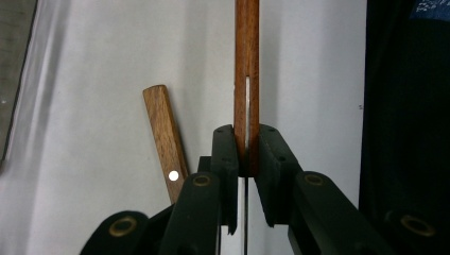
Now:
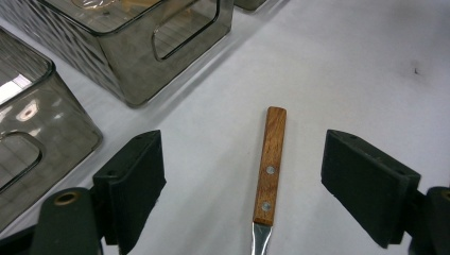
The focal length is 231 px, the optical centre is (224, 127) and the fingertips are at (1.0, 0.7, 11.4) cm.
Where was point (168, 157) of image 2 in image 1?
[71, 210]
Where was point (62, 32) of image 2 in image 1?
out of view
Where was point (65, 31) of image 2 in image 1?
out of view
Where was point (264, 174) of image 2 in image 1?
[169, 183]
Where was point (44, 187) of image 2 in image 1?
out of view
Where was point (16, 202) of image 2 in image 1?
out of view
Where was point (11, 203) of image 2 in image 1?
out of view
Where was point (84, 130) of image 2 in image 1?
out of view
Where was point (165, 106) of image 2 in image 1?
[30, 153]
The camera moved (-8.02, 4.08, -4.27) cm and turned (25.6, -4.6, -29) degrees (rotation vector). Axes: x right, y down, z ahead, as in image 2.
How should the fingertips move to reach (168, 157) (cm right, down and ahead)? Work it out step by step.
In image 1: (71, 210)
Lens distortion: small
Without the rotation = (71, 210) rotated by (-25.6, 4.6, 29) degrees = (17, 236)
Parallax in x = 17 - 168 = -151 px
Pixels from centre = 17 - 224 = -207 px
Depth = (focal length × move right - pixels from centre × move ahead) / parallax = (231 × (-8.02) - (-207) × (-4.27)) / (-151) = (-1852.62 - 883.89) / (-151) = -2736.51 / (-151) = 18.1 cm
Right of the camera = (x - centre x) × depth / focal length = (168 - 224) × 18.1 / 231 = -4.4 cm
Down from the camera = (y - centre y) × depth / focal length = (157 - 127) × 18.1 / 231 = 2.4 cm
From the fingertips = (right, down, depth) - fingertips = (-4.4, 2.4, 18.1) - (1.0, 0.7, 11.4) = (-5.4, 1.7, 6.7) cm
Would the fingertips close on that exact spot? no
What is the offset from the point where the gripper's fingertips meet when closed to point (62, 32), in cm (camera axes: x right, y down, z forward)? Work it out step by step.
In image 1: out of view, so can't triangulate
Depth ≈ 17.1 cm
Right of the camera ≈ -12.2 cm
Down from the camera ≈ -7.1 cm
From the fingertips = (right, down, depth) - fingertips = (-12.2, -7.1, 17.1) - (1.0, 0.7, 11.4) = (-13.2, -7.8, 5.7) cm
Would the fingertips close on that exact spot? no
